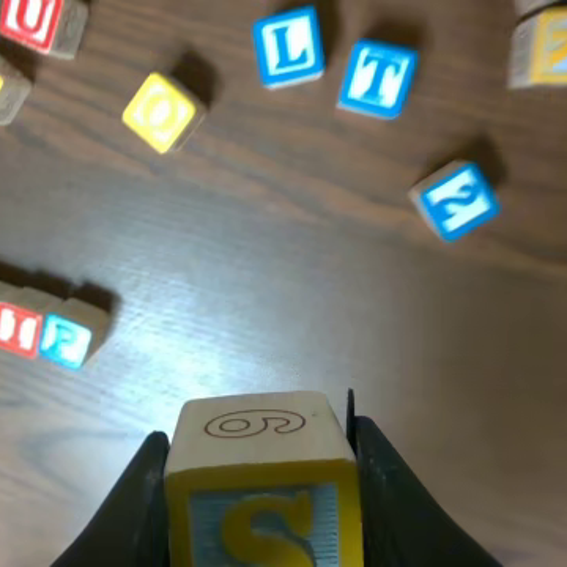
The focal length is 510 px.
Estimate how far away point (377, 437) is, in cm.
8.6
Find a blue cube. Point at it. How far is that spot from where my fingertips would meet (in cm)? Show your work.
Where the fingertips would meet: pixel (244, 468), depth ~ 9.5 cm
Blue cube: pixel (287, 32), depth ~ 24.4 cm
Ahead = object depth - fingertip depth = 24.4 - 9.5 = 14.9 cm
Right of the fingertips ~ 2.0 cm
Down from the fingertips ~ -15.4 cm
Straight-line distance = sqrt(ahead**2 + right**2 + down**2) = sqrt(14.9**2 + 2.0**2 + (-15.4)**2) = 21.5 cm
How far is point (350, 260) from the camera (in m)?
0.304
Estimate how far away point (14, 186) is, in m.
0.323
